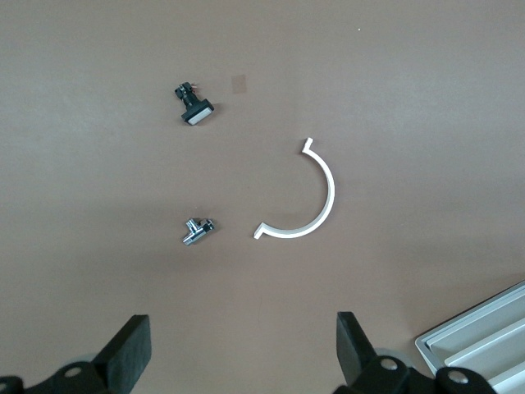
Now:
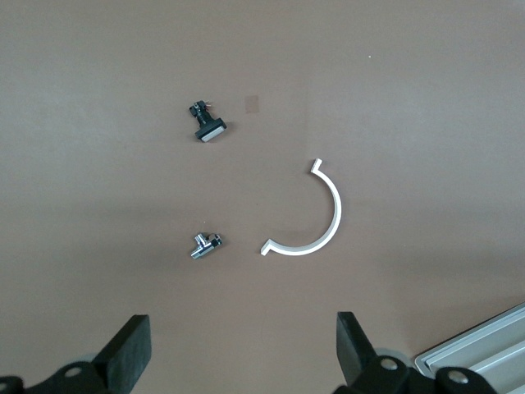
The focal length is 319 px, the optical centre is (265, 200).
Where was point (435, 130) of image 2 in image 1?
[430, 103]
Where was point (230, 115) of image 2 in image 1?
[217, 96]
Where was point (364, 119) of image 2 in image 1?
[355, 95]
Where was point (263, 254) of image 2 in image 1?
[256, 237]
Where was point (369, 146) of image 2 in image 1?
[362, 123]
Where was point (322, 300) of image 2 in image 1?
[319, 283]
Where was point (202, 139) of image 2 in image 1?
[189, 121]
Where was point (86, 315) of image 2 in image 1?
[81, 305]
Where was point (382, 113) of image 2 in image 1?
[374, 88]
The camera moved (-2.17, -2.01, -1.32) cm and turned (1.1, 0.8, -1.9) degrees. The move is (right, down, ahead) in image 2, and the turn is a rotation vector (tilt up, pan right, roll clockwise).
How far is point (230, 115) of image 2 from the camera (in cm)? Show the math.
In image 1: (217, 96)
Lens distortion: small
Corrected for the turn = (217, 96) rotated by (-1.1, -0.8, 1.9) degrees = (216, 101)
Parallax in x = 216 − 230 = -14 px
Pixels from centre = 216 − 265 = -49 px
Depth = (focal length × move right − pixels from centre × move ahead) ÷ parallax = (319 × (-2.17) − (-49) × (-1.32)) ÷ (-14) = (-692.23 − 64.68) ÷ (-14) = -756.91 ÷ (-14) = 54.1 cm
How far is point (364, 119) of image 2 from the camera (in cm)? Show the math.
In image 1: (355, 95)
Lens distortion: small
Corrected for the turn = (355, 95) rotated by (-1.1, -0.8, 1.9) degrees = (353, 105)
Parallax in y = 105 − 119 = -14 px
Pixels from centre = 105 − 200 = -95 px
Depth = (focal length × move down − pixels from centre × move ahead) ÷ parallax = (319 × (-2.01) − (-95) × (-1.32)) ÷ (-14) = (-641.19 − 125.4) ÷ (-14) = -766.59 ÷ (-14) = 54.8 cm
